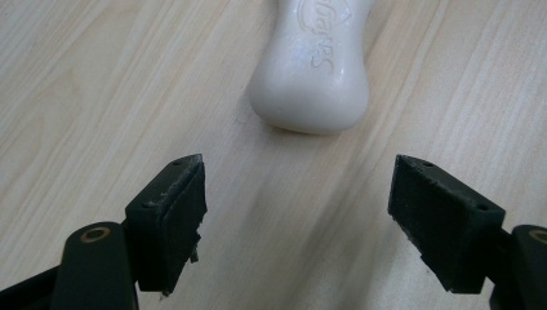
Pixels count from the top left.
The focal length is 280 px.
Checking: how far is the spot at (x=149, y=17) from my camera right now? 6.4 inches
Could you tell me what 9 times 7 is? 9 times 7 is 63.
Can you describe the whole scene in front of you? I'm looking down at a pale surface with a wood-grain pattern. A smooth white object with raised lettering, which looks like a bar of soap, lies near the top and is partly cut off by the edge of the view. My two black gripper fingers are open, one on each side at the bottom.
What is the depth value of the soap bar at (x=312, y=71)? 4.3 inches
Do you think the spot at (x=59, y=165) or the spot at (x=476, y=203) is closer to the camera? the spot at (x=476, y=203)
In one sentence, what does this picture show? It shows a white, soap-like bar with embossed lettering on a light wood-grain surface, with the open black fingers of my gripper in the foreground.
